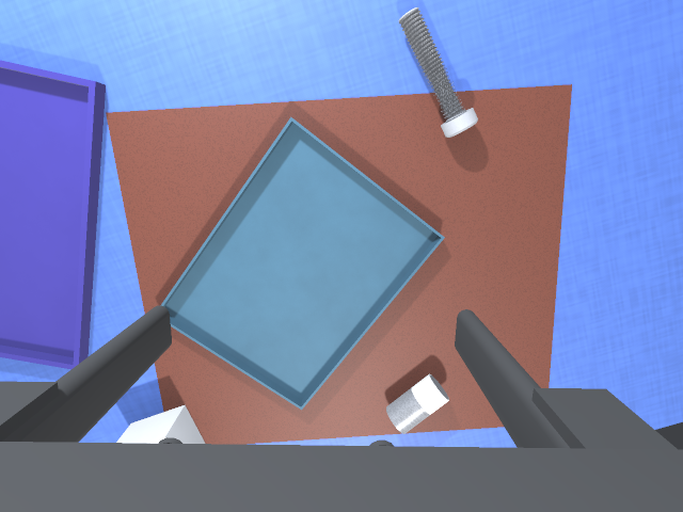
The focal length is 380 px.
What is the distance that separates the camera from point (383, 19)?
34.2 cm

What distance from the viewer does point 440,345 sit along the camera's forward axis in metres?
0.42

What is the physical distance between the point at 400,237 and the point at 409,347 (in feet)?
0.41

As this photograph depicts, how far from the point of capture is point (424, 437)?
44.6cm

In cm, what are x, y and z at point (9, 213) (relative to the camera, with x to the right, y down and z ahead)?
(-32.3, -4.1, 37.3)

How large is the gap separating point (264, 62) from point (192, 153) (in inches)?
4.21

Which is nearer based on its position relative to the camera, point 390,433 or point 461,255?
point 461,255

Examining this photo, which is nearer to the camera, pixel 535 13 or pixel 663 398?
pixel 535 13

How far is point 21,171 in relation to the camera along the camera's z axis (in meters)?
0.36

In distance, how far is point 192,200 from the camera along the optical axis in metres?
0.38

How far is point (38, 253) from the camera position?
38.2 centimetres

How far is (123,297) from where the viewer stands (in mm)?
398

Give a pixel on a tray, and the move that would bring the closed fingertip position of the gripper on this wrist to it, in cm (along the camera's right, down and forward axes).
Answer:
(298,267), offset (-3.3, -1.6, 24.4)

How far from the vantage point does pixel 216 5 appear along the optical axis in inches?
13.26

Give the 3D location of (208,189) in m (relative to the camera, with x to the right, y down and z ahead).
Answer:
(-0.129, -0.065, 0.374)

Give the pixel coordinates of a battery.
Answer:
(416, 404)

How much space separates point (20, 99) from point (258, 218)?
0.24 m

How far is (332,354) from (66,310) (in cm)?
28.0

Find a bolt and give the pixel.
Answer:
[437,74]

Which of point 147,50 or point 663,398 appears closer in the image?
point 147,50
